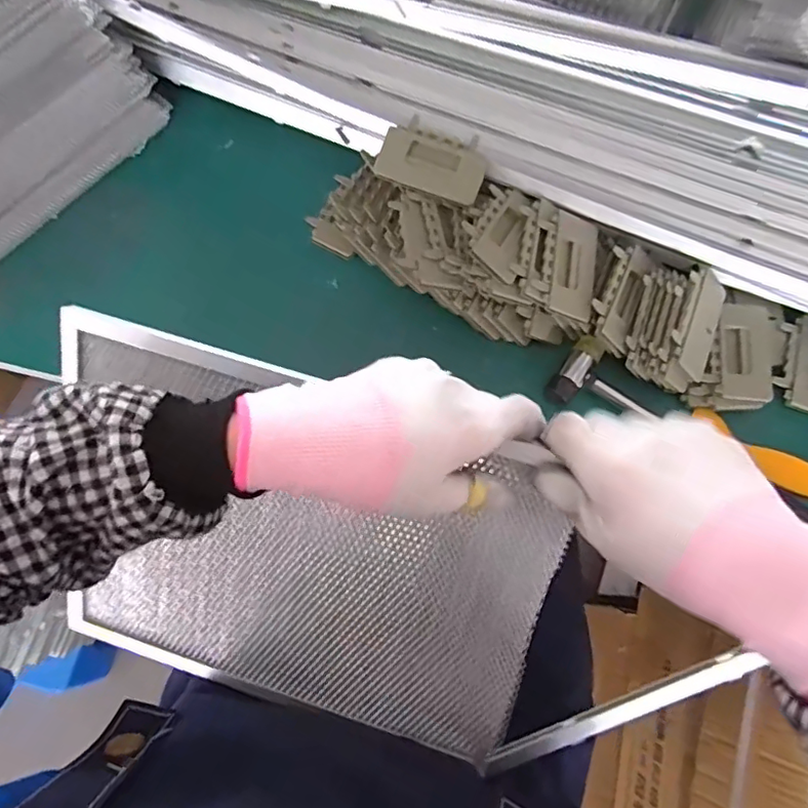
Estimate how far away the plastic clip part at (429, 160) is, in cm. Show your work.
Opposite edges: (382, 145), (482, 185)
Real span ≈ 8.6 cm
Apparent span = √((482 - 382)² + (185 - 145)²) = 108 px
Focal length ≈ 570 px
Depth = focal length · real span / apparent span = 570 · 8.6 / 108 = 45.4 cm
